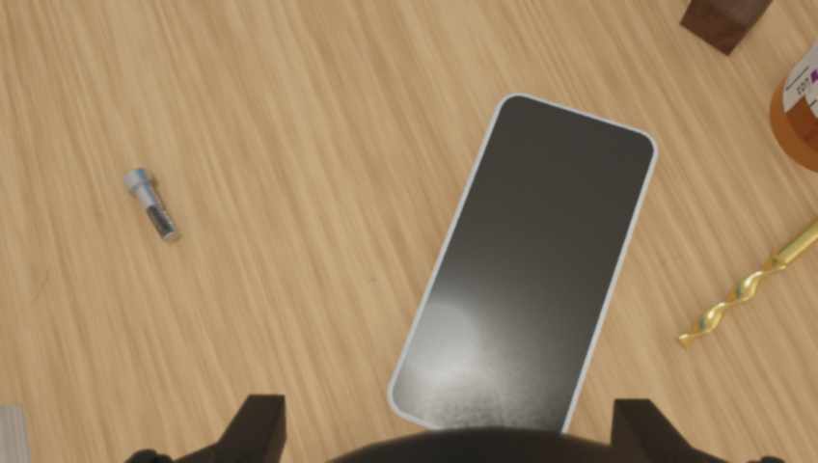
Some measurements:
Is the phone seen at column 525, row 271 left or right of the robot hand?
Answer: right
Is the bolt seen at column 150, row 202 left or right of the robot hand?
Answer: left
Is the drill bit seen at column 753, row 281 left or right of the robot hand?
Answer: right
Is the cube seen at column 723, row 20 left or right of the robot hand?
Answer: right
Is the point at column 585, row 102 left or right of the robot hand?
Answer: right
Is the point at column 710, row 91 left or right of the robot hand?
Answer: right
